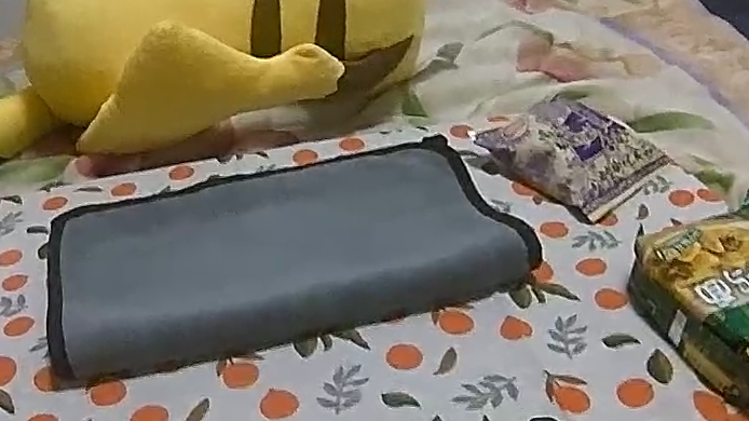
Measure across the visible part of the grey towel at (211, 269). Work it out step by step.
True size: about 30.4 cm
Endpoints: (48, 305), (491, 208)
Apparent size = sqrt((491 - 48)^2 + (305 - 208)^2) = 453 px
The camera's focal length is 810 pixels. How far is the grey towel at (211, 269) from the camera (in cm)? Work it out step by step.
Depth = focal length * true size / apparent size = 810 * 30.4 / 453 = 54.4 cm
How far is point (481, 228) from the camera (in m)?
0.507
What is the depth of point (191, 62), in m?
0.630
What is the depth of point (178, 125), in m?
0.680
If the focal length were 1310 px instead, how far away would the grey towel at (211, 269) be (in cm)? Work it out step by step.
Depth = focal length * true size / apparent size = 1310 * 30.4 / 453 = 87.9 cm
